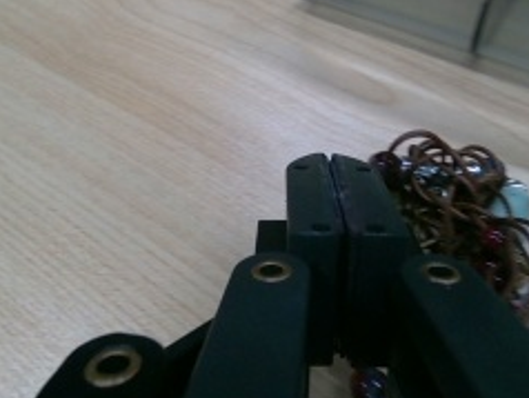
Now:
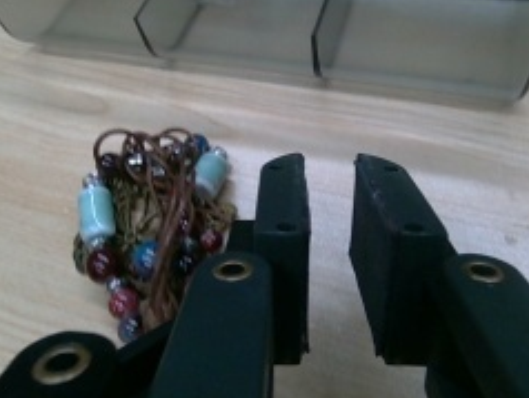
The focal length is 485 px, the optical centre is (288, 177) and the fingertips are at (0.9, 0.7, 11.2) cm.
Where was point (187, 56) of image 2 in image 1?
[504, 58]
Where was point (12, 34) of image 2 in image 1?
out of view
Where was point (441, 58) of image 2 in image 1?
out of view
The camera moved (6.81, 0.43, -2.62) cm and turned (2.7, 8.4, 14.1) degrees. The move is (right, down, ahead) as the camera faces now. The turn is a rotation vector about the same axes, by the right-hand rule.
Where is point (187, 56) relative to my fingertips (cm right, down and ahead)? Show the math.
Same point in image 1: (504, 58)
Lens distortion: small
Corrected for the turn = (504, 58) rotated by (-2.7, -8.4, -14.1) degrees = (392, 49)
Shift in x = 392 − 187 = 205 px
Pixels from centre = 392 − 288 = 104 px
Depth = (focal length × move right − pixels from centre × move ahead) / shift = (485 × 6.81 − 104 × (-2.62)) / 205 = (3302.85 − (-272.48)) / 205 = 3575.33 / 205 = 17.4 cm
Right of the camera = (x − centre x) × depth / focal length = (187 − 288) × 17.4 / 485 = -3.6 cm
Down from the camera = (y − centre y) × depth / focal length = (56 − 177) × 17.4 / 485 = -4.3 cm
Offset = (right, down, depth) − fingertips = (-3.6, -4.3, 17.4) − (0.9, 0.7, 11.2) = (-4.5, -5.0, 6.2) cm
Is that point where the fingertips would close? no
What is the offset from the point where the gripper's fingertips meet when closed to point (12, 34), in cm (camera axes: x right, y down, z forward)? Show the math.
Same point in image 1: out of view, so can't triangulate
Depth ≈ 17.8 cm
Right of the camera = (x − centre x) × depth / focal length = (12 − 288) × 17.8 / 485 = -10.1 cm
Down from the camera = (y − centre y) × depth / focal length = (34 − 177) × 17.8 / 485 = -5.2 cm
Offset = (right, down, depth) − fingertips = (-10.1, -5.2, 17.8) − (0.9, 0.7, 11.2) = (-11.0, -5.9, 6.6) cm
Is that point where the fingertips would close? no
